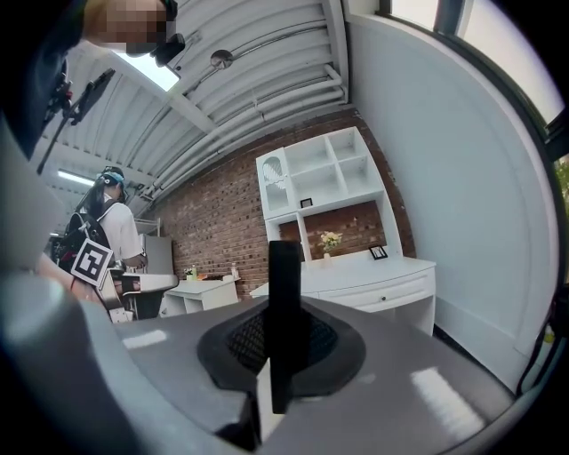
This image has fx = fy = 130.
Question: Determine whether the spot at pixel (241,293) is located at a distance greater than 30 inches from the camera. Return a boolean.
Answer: True

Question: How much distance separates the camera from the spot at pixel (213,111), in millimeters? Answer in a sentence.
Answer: The distance between the lens and the spot at pixel (213,111) is 1352 millimeters.

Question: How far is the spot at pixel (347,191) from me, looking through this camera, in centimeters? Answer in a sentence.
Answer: The spot at pixel (347,191) has a depth from the camera of 93.2 centimeters.

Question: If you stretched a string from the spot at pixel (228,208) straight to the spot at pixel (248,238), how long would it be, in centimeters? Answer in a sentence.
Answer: Between the spot at pixel (228,208) and the spot at pixel (248,238), the distance is 50.1 centimeters.

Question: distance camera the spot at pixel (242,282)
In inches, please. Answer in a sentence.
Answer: The z-distance from the camera to the spot at pixel (242,282) is 58.4 inches.

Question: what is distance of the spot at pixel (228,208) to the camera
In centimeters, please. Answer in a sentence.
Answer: In camera coordinates, the spot at pixel (228,208) has a depth of 165.0 centimeters.

